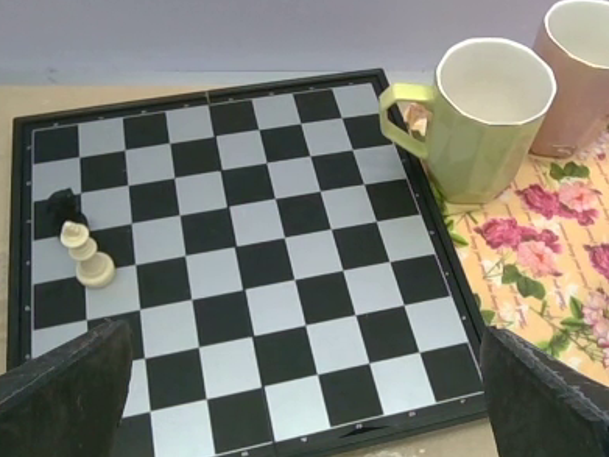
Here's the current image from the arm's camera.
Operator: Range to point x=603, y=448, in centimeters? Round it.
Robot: 8 cm
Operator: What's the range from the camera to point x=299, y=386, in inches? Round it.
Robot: 15 in
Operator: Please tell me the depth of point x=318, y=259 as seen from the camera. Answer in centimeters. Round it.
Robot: 44 cm
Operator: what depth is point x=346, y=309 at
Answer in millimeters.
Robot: 421 mm
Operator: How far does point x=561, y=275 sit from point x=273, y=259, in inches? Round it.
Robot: 9 in
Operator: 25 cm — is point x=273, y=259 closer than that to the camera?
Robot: no
